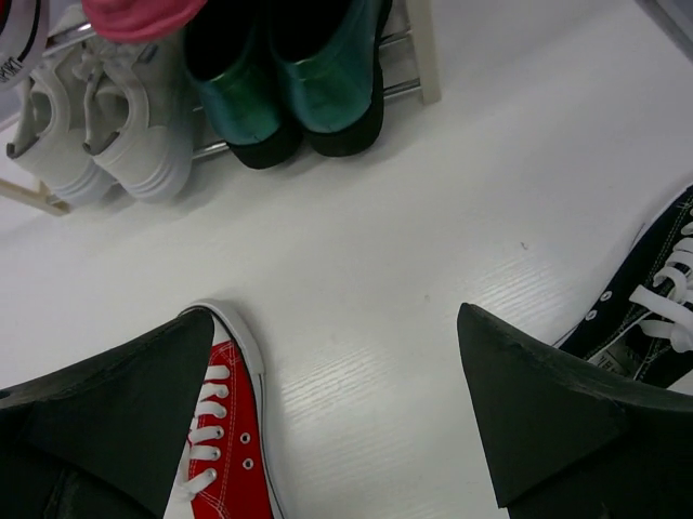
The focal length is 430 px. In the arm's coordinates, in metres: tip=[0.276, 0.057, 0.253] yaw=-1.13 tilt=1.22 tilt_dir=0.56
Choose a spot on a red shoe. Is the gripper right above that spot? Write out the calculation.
Red shoe: pixel (227, 486)
Spot straight below the gripper: (428, 370)
Error right in the image ≈ -0.145 m
Error up in the image ≈ -0.084 m
Image right, in the arm's axes = (cos(yaw), sin(yaw)) = (cos(-1.13), sin(-1.13)) = (0.427, -0.904)
Image up, in the arm's axes = (-sin(yaw), cos(yaw)) = (0.904, 0.427)
Move = error right × image right + error up × image up = -0.145 × (0.427, -0.904) + (-0.084) × (0.904, 0.427) = (-0.138, 0.095) m
New position = tip + move = (0.276, 0.057) + (-0.138, 0.095) = (0.138, 0.152) m
Distance to move = √((-0.138)² + 0.095²) = 0.168 m
Lined up (within 0.02 m)? 0.168 ≥ 0.02, so no
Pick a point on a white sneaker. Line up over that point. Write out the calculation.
White sneaker: pixel (138, 100)
Spot straight below the gripper: (428, 370)
Error right in the image ≈ -0.225 m
Error up in the image ≈ 0.233 m
Image right, in the arm's axes = (cos(yaw), sin(yaw)) = (cos(-1.13), sin(-1.13)) = (0.427, -0.904)
Image up, in the arm's axes = (-sin(yaw), cos(yaw)) = (0.904, 0.427)
Move = error right × image right + error up × image up = -0.225 × (0.427, -0.904) + 0.233 × (0.904, 0.427) = (0.115, 0.303) m
New position = tip + move = (0.276, 0.057) + (0.115, 0.303) = (0.391, 0.360) m
Distance to move = √(0.115² + 0.303²) = 0.324 m
Lined up before moving (within 0.02 m)? 0.324 ≥ 0.02, so no
